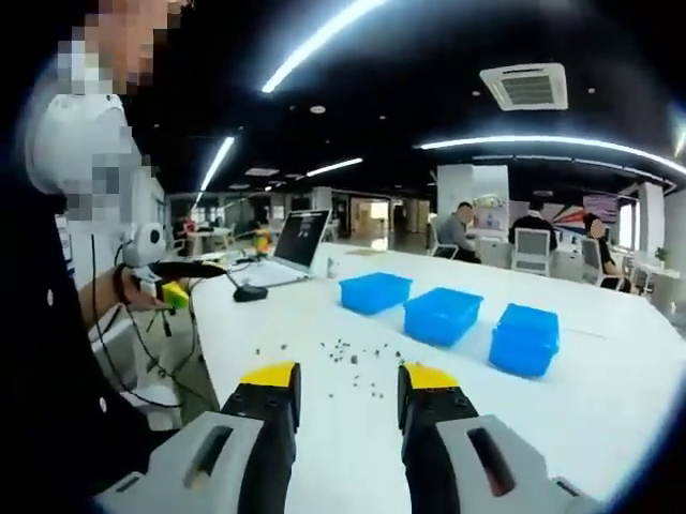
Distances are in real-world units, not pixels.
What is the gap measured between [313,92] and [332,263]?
2.69 m

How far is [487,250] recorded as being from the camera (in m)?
2.74

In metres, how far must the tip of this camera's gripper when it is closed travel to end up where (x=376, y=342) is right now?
0.27

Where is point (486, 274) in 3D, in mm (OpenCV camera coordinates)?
(578, 67, 825)

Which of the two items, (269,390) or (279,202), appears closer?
(269,390)

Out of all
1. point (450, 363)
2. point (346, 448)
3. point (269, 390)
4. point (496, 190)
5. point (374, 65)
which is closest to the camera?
point (269, 390)

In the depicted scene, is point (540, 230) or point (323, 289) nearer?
point (323, 289)

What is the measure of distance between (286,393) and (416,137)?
438.6 cm

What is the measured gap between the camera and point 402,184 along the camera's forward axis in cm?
493.1

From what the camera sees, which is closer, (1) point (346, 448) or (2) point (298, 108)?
(1) point (346, 448)

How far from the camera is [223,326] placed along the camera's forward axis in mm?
400

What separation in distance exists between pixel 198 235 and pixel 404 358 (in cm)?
560.5

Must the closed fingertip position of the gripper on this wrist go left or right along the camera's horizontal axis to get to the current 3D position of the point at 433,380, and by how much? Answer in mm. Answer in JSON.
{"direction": "right", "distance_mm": 25}

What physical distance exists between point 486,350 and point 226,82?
3.26 metres

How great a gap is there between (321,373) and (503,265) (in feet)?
10.55

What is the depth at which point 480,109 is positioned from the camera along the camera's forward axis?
2163 mm

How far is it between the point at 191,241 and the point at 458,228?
5.46 m

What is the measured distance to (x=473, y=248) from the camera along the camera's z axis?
264.3cm

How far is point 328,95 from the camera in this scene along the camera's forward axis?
2448mm

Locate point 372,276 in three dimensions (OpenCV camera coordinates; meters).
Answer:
(0.069, 0.052, 0.642)

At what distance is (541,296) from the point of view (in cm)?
53.1

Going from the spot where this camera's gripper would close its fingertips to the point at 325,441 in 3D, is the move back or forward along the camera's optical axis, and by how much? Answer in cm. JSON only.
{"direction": "forward", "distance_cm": 4.4}

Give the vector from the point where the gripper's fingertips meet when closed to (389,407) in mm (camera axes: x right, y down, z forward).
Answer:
(37, 119, 94)

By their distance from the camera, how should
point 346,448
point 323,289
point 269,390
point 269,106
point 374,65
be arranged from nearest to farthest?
point 269,390
point 346,448
point 323,289
point 374,65
point 269,106

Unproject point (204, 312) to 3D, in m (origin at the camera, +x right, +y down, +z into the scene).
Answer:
(-0.344, 0.128, 0.454)

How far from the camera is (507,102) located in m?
1.60

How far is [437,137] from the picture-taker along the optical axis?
3424 mm
